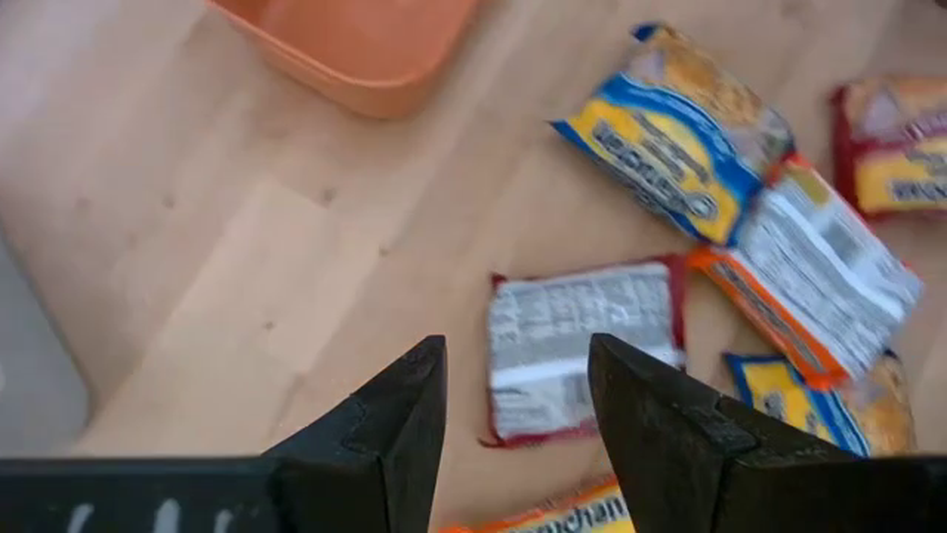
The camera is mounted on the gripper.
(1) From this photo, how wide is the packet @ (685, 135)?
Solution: 120 millimetres
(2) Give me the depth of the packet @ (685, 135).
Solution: 307 millimetres
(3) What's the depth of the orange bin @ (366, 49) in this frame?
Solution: 321 millimetres
